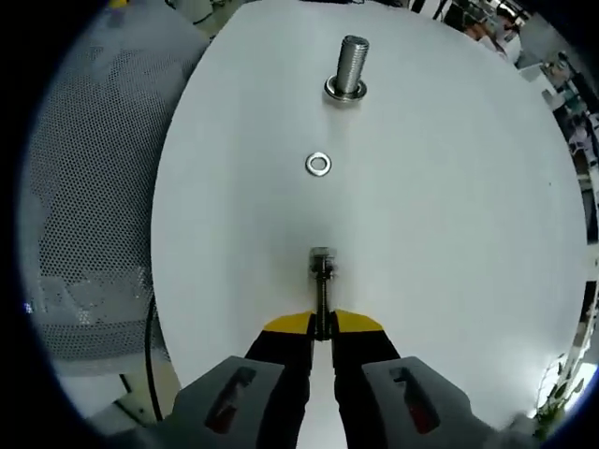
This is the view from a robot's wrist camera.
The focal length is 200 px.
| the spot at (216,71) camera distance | 16.3 centimetres |
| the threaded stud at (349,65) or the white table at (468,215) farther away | The white table |
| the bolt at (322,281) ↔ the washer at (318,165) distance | 8.4 centimetres |
